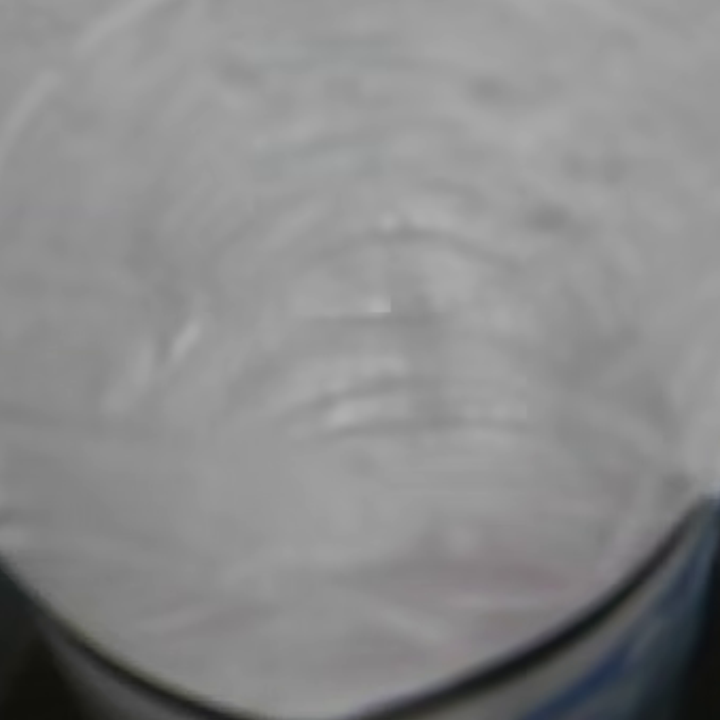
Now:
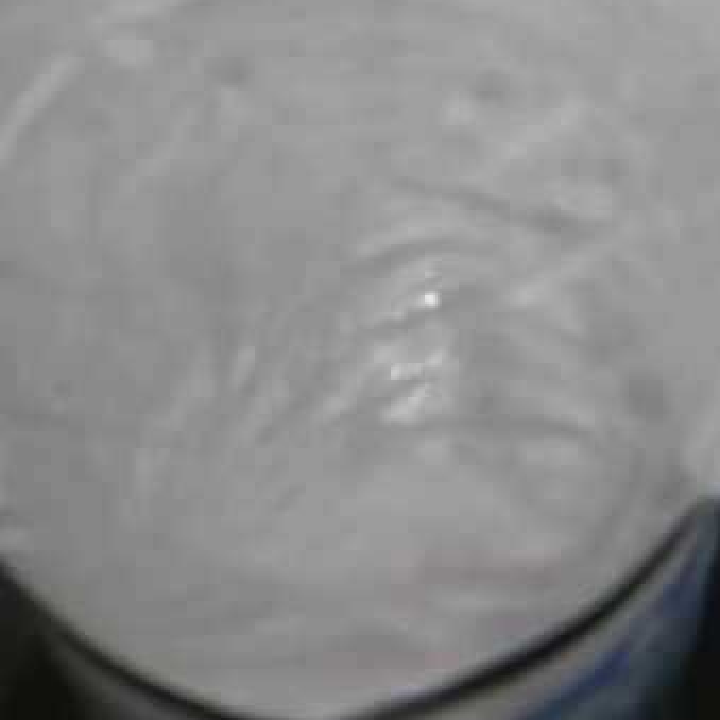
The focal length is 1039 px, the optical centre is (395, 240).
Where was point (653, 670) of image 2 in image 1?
on the gripper
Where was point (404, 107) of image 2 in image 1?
[447, 206]
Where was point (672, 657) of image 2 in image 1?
on the gripper
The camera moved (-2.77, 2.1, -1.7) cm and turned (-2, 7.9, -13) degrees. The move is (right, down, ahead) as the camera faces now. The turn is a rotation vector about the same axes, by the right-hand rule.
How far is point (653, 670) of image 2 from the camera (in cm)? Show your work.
Same point in image 1: it moves with the camera, so can't triangulate
Estimated depth ≈ 10.1 cm
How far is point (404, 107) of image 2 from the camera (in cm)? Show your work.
Same point in image 1: (447, 206)
Lens distortion: small
Corrected for the turn = (447, 206) rotated by (2, -7.9, 13) degrees = (315, 166)
Disparity in x = 315 − 404 = -89 px
Pixels from centre = 315 − 395 = -80 px
Depth = (focal length × move right − pixels from centre × move ahead) / disparity = (1039 × (-2.77) − (-80) × (-1.7)) / (-89) = (-2878.03 − 136) / (-89) = -3014.03 / (-89) = 33.9 cm
